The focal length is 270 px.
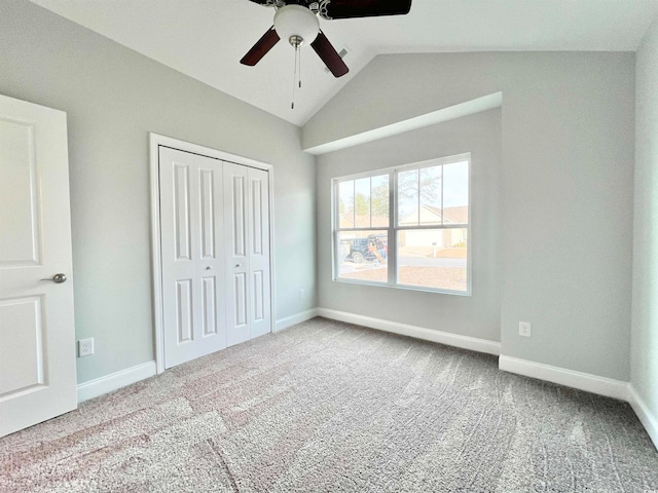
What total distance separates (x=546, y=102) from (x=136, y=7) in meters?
3.25

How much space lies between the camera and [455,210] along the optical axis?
2.99m

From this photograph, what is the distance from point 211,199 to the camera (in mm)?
2861

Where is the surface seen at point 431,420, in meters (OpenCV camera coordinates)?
(0.67, 1.14, 1.79)

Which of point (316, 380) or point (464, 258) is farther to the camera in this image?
point (464, 258)

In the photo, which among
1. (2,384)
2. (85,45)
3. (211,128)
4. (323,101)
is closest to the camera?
(2,384)

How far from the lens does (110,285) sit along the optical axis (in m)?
2.23

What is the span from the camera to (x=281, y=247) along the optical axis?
12.1 ft

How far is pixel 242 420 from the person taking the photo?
182 centimetres

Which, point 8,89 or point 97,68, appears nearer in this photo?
point 8,89

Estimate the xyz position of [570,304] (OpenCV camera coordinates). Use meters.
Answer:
(1.89, 0.46, 2.16)

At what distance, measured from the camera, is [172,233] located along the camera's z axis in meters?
2.57

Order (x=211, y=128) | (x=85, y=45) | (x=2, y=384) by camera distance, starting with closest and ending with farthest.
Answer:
1. (x=2, y=384)
2. (x=85, y=45)
3. (x=211, y=128)

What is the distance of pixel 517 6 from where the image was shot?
1845 mm

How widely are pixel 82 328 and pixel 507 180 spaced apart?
11.9 feet

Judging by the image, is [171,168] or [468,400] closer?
[468,400]

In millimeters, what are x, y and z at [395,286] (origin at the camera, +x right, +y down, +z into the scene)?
(837, 500, 3469)

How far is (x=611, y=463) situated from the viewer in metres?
1.43

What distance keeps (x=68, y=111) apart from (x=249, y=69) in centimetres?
157

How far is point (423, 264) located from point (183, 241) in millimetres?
2613

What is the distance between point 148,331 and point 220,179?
162 cm

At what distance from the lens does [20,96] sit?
1.82 metres

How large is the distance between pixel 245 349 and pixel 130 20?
3057mm
